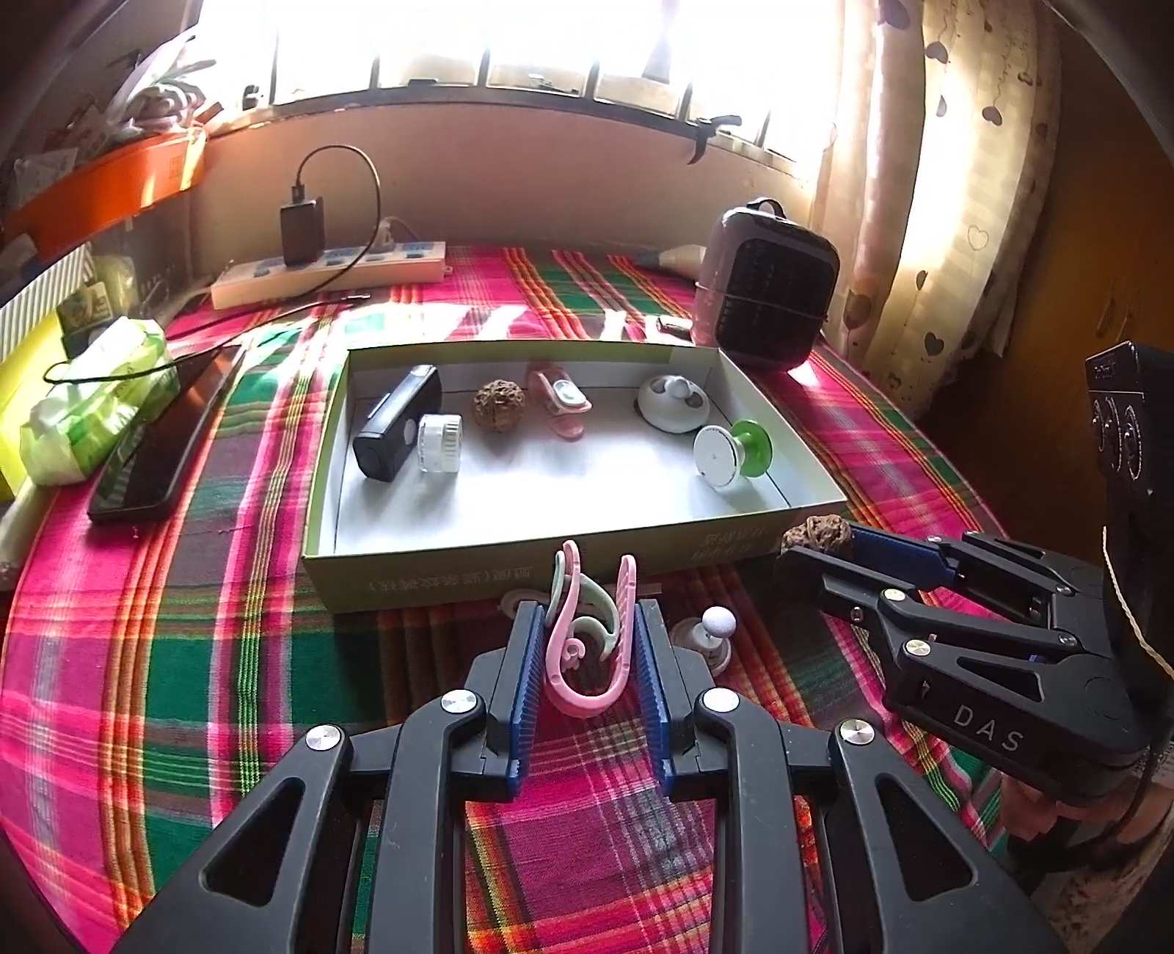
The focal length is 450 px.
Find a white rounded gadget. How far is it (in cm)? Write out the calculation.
Position in the image: (670, 402)
Edge pixels: (636, 404), (709, 404)
Size in the image = 709 - 636 = 73 px
Actual size ≈ 4.5 cm
Depth = focal length × actual size / size in the image = 450 × 4.5 / 73 = 27.7 cm
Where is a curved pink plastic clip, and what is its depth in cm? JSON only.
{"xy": [564, 650], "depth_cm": 11.2}
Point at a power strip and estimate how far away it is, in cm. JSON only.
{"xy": [413, 263], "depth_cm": 36.4}
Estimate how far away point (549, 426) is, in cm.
25.1
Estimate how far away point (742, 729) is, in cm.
6.9
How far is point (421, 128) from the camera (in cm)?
38.3
